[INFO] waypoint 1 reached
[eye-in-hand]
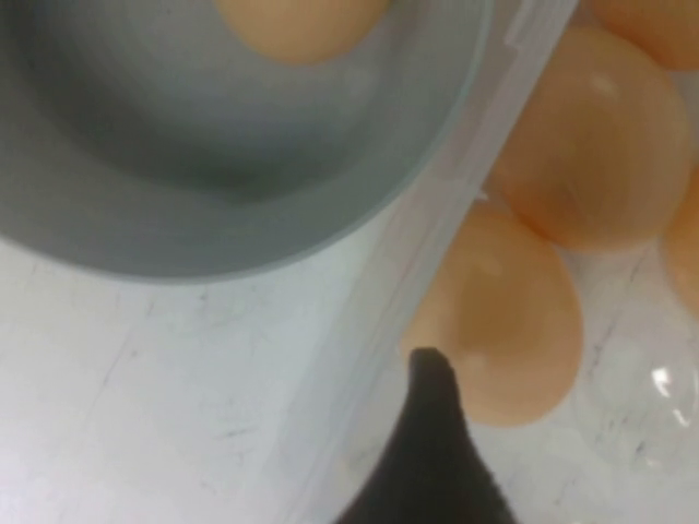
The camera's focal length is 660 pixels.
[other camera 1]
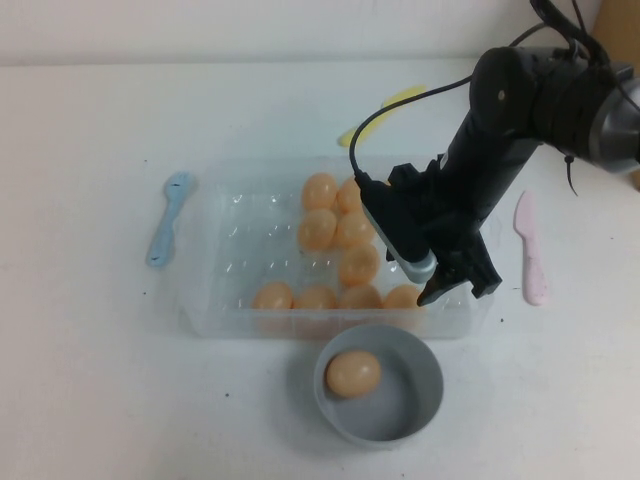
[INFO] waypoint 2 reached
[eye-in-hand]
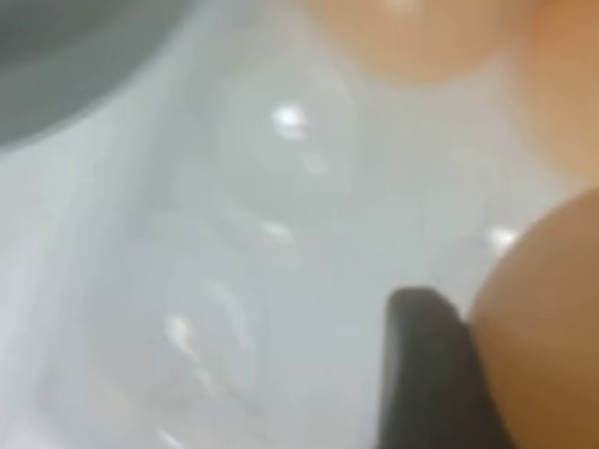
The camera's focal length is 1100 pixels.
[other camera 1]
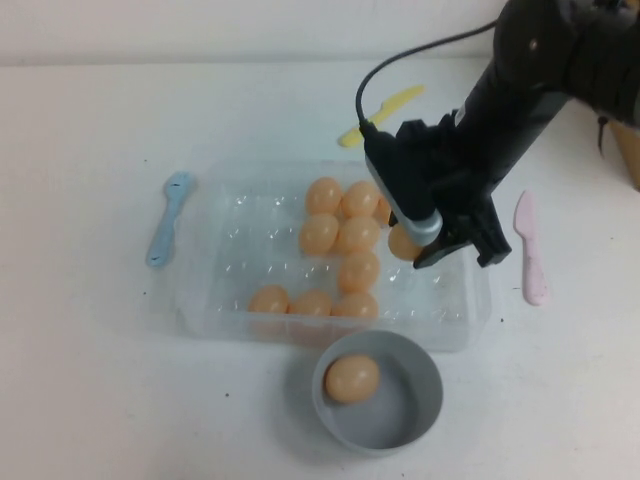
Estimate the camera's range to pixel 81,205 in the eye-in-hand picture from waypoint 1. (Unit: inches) ~5.8 inches
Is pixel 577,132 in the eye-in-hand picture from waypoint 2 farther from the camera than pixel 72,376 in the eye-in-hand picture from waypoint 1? yes
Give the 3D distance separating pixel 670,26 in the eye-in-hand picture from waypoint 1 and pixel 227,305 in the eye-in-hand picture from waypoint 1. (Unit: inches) ~5.4 inches
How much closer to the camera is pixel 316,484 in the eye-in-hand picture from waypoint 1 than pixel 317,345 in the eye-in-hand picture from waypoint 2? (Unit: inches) 2.4 inches
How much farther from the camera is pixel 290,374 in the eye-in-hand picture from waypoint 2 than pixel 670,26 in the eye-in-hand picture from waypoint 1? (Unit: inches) 3.3 inches
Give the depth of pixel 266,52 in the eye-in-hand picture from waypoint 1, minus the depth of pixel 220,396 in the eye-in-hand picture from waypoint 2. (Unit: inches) -3.5 inches
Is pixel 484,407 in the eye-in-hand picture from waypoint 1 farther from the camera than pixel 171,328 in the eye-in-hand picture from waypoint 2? no
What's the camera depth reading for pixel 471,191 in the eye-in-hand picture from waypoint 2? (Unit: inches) ~10.0 inches
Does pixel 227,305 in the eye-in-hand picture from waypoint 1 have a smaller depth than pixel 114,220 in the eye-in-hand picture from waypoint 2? yes
